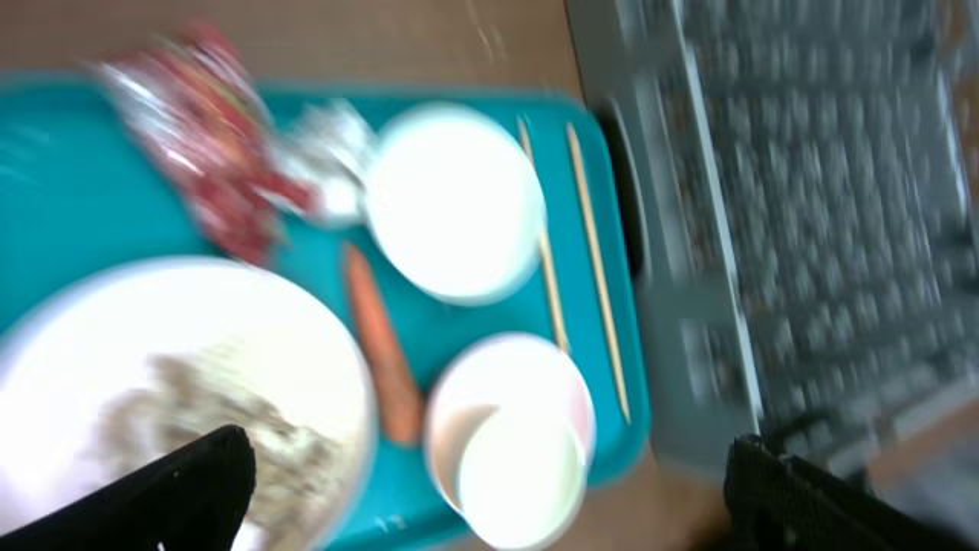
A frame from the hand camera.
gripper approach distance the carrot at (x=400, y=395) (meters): 0.175
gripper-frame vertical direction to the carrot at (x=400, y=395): down
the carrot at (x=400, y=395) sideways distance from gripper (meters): 0.057 left
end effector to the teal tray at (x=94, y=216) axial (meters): 0.185
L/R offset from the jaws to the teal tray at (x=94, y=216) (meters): 0.217 left
